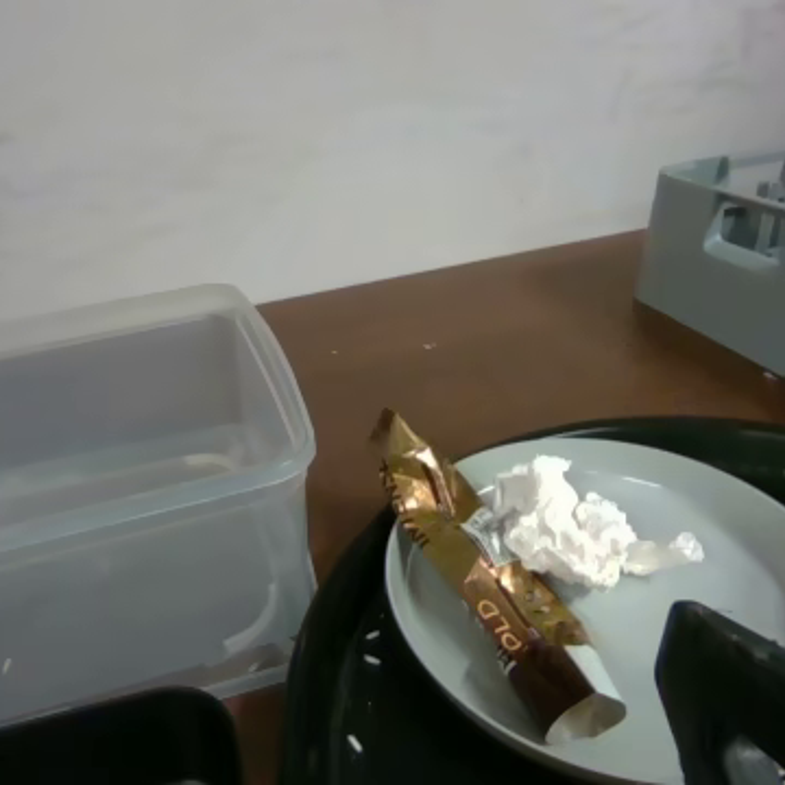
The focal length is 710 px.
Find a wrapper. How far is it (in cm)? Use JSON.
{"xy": [548, 657], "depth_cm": 26.1}
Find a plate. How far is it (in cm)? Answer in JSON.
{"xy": [770, 578], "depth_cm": 30.9}
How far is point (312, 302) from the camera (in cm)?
63.8
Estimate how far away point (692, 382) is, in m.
0.468
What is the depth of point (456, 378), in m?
0.502
